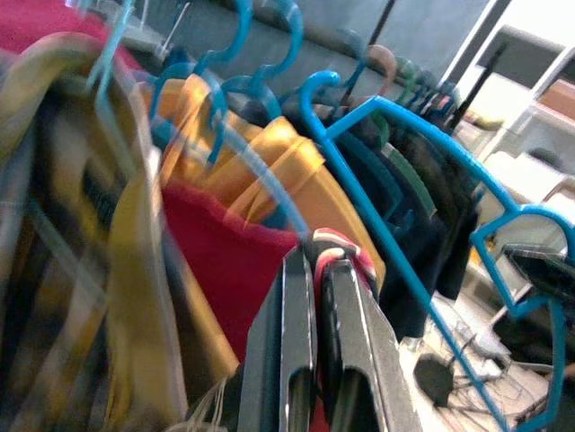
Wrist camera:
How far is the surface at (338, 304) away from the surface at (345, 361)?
1.3 cm
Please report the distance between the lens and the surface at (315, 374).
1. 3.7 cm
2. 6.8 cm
2. 6.8 cm
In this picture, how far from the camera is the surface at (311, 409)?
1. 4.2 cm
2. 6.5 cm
2. 6.5 cm
